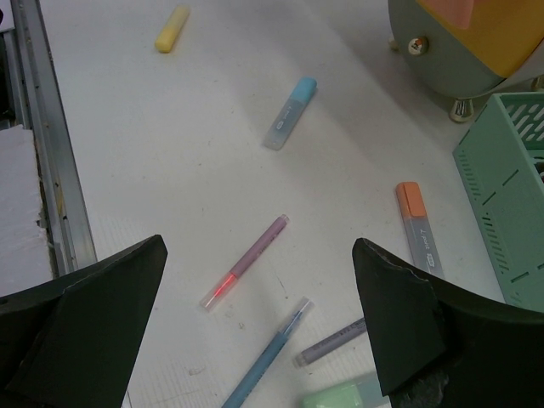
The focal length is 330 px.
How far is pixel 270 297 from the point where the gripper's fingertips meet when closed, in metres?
0.174

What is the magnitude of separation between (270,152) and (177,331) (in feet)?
0.720

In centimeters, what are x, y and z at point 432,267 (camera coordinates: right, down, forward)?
(15.1, 5.5, 31.2)

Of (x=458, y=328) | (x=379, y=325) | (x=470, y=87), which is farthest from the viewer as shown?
(x=470, y=87)

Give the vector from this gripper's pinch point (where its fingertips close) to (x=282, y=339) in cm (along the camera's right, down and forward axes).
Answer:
(1.5, 9.5, 13.6)

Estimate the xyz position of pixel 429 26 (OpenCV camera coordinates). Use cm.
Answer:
(18.4, -21.2, 38.4)

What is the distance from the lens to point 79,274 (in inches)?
3.88

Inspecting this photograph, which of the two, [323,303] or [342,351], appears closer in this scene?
[342,351]

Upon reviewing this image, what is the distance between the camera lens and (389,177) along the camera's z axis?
0.375m

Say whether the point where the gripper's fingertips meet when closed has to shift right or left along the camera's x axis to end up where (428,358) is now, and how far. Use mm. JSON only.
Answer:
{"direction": "right", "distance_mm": 45}

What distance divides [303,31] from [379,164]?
0.269 m

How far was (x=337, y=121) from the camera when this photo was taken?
0.418m

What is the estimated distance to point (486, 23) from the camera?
1.006ft

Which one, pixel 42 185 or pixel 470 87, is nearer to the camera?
pixel 470 87

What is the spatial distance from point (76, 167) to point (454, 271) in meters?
0.429

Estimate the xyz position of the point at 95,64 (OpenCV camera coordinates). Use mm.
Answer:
(-262, -215, 489)

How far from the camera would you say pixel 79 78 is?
18.63 inches

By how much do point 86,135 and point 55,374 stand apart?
0.410 meters

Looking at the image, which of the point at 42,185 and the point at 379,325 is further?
the point at 42,185

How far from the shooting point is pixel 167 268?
327mm

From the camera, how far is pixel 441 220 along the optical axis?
0.346m

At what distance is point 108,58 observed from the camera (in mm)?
495

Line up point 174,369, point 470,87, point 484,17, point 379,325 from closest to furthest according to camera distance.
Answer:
1. point 379,325
2. point 174,369
3. point 484,17
4. point 470,87

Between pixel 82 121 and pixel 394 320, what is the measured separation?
0.459 m

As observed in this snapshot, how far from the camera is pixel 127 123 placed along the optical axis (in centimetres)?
42.6

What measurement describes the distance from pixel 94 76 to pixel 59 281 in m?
0.476

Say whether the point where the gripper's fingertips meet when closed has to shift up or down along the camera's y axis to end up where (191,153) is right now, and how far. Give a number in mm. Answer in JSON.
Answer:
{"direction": "up", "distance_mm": 83}
